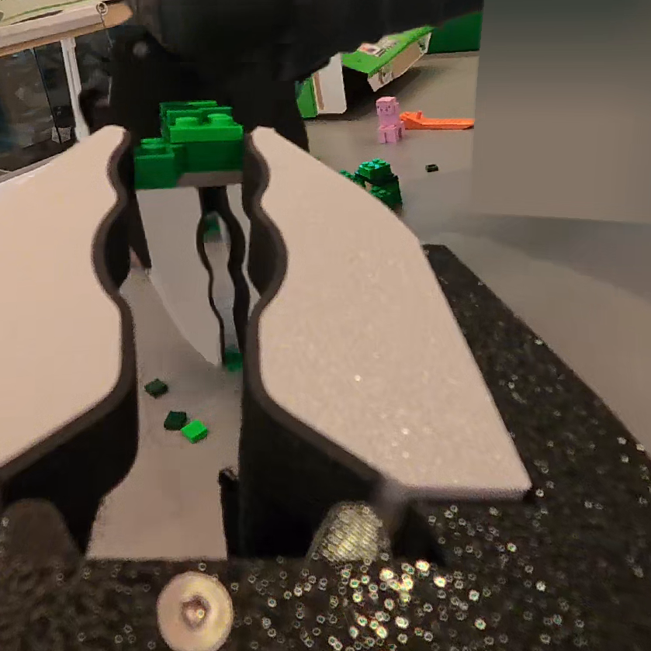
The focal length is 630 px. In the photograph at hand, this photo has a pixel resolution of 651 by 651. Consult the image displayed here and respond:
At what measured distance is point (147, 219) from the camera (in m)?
0.248

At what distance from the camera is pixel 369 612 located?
5.8 centimetres

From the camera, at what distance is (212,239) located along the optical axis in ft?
1.342

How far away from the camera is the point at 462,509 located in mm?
71

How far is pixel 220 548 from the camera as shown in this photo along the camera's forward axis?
22.3 cm

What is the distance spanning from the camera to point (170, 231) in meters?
0.253

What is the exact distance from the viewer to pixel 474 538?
0.227 feet

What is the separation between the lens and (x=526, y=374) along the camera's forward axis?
8.5 cm

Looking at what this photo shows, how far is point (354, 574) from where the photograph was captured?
0.197ft
